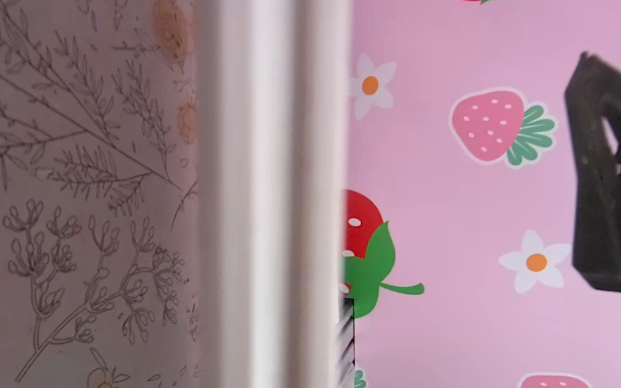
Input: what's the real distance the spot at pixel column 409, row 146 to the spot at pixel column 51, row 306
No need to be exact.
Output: 44 cm
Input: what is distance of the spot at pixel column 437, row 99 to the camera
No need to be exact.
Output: 52 cm
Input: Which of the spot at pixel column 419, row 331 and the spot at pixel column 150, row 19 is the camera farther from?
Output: the spot at pixel column 419, row 331
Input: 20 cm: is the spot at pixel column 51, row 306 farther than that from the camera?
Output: no
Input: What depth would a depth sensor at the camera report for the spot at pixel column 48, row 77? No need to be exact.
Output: 15 cm
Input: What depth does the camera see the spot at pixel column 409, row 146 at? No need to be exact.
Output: 53 cm
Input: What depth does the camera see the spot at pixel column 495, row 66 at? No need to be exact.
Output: 50 cm
